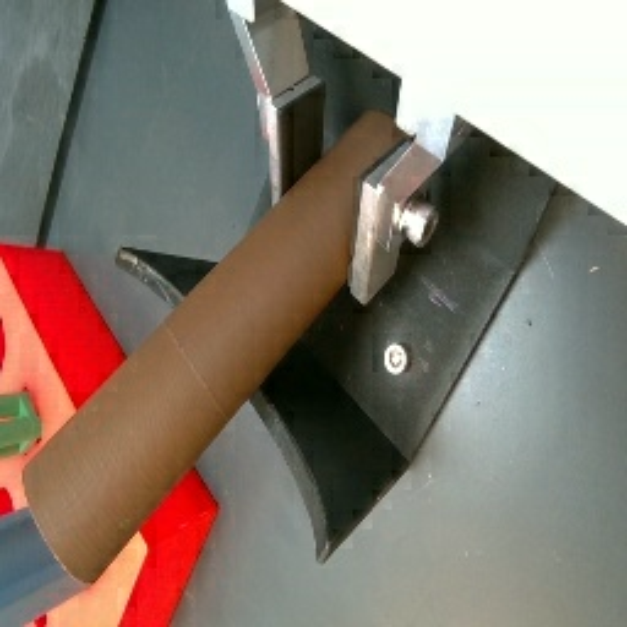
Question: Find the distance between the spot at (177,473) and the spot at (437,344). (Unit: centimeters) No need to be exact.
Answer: Around 10 cm, point to point.

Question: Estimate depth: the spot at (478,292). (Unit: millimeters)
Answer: That's 146 mm.

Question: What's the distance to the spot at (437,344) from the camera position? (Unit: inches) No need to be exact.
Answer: The spot at (437,344) sits about 6 in away.

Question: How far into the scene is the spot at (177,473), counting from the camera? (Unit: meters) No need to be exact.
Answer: That's 0.12 m.

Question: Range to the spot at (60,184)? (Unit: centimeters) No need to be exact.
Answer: The spot at (60,184) sits about 33 cm away.

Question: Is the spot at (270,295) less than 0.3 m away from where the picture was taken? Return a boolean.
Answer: true

